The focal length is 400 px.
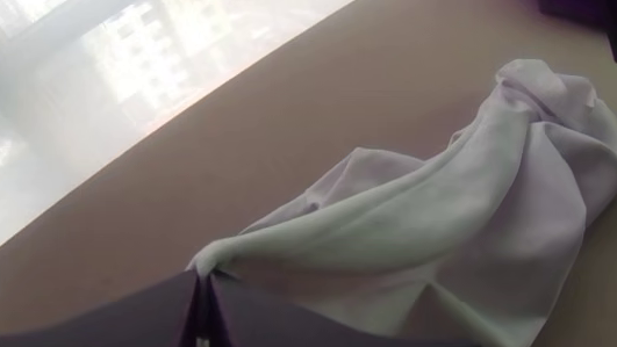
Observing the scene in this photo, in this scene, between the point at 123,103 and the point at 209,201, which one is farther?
the point at 123,103

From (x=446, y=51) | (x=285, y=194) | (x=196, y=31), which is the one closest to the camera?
(x=285, y=194)

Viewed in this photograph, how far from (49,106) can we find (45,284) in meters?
0.315

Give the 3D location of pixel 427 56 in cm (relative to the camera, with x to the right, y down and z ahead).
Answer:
(18.1, -16.8, 55.7)

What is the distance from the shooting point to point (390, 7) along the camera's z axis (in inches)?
26.25

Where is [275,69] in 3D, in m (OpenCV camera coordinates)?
(-0.046, -0.161, 0.607)

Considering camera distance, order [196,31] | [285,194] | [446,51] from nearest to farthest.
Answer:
[285,194]
[446,51]
[196,31]

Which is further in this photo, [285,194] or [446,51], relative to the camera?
[446,51]

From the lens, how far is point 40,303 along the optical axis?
39.4cm

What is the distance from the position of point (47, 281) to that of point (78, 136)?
0.301 m

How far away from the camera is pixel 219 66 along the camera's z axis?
0.739 metres

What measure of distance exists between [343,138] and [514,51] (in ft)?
1.026

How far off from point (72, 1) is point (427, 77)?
53.9 centimetres

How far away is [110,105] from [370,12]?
48.9 centimetres

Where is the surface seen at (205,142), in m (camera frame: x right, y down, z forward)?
(-0.139, -0.043, 0.528)

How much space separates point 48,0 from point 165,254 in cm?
43.1

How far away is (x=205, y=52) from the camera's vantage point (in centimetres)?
70.6

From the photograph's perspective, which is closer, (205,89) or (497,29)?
(497,29)

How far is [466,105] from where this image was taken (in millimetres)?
480

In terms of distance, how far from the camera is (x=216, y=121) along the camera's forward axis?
1.817ft

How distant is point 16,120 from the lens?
0.527m

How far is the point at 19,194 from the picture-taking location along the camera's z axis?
23.04 inches

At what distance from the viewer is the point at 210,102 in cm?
58.7
